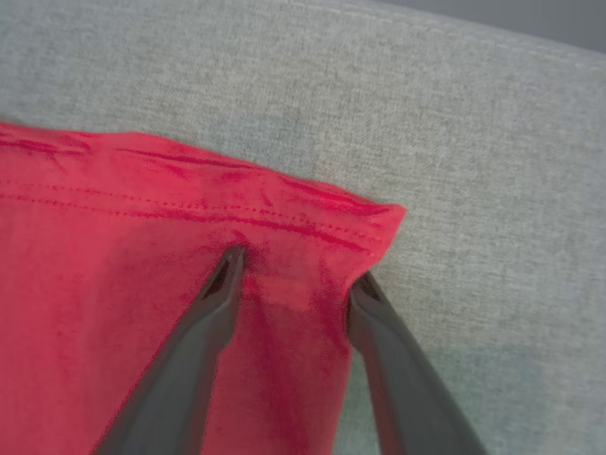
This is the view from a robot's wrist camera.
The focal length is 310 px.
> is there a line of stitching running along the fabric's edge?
Yes, a stitched line runs along near the top edge of the fabric.
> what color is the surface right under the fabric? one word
Gray
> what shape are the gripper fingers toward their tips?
They are long and narrow to rounded tips.
> Need depth of the surface at (257, 186) from the camera.
Maybe 4.7 inches.
> Estimate how far from the lens the surface at (392, 52) is.
I'd estimate 4.5 inches.
> Checking: how far is the stitched red hem at (250, 210) from my camera right now?
Looks like 4.6 inches.
